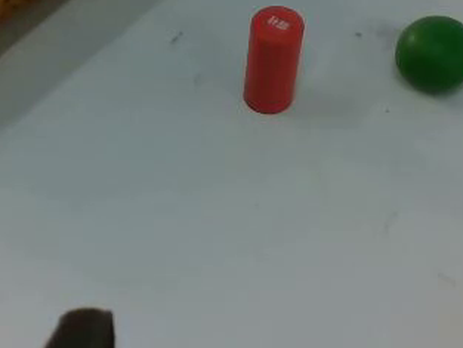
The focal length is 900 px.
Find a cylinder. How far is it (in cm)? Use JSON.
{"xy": [277, 30], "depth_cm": 47.5}
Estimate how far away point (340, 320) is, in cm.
42.9
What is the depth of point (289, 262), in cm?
45.0
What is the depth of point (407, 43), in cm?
51.4
